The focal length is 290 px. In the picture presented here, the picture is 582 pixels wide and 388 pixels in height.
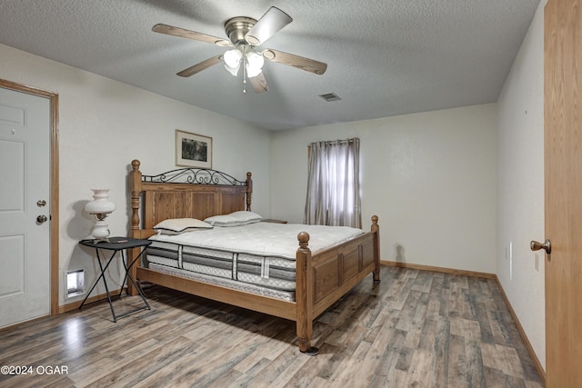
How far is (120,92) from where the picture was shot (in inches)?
133

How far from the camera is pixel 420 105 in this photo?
4172 mm

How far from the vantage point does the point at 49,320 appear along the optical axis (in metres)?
2.73

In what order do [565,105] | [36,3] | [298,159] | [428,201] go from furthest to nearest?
[298,159], [428,201], [36,3], [565,105]

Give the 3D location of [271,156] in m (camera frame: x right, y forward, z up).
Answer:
(-0.41, 6.03, 0.78)

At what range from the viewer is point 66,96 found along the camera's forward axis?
115 inches

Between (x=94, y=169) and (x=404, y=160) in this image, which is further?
(x=404, y=160)

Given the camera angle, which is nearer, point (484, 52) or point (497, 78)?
point (484, 52)

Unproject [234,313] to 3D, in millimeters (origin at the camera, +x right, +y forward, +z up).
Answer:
(-576, 2906, -1217)

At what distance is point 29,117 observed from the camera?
2688mm

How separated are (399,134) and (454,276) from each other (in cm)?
232

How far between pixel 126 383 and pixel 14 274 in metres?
1.74

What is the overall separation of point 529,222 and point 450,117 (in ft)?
8.47

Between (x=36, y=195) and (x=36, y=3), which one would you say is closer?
(x=36, y=3)

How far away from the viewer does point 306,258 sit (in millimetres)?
2246

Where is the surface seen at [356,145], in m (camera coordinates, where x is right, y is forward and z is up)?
(1.13, 4.96, 0.83)

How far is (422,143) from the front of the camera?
4527 mm

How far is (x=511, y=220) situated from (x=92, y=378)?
378 centimetres

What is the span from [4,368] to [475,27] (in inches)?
167

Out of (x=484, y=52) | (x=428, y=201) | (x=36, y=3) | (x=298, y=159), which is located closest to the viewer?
(x=36, y=3)

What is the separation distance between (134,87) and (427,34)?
10.7 ft

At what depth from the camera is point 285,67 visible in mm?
2957

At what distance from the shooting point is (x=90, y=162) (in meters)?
3.12
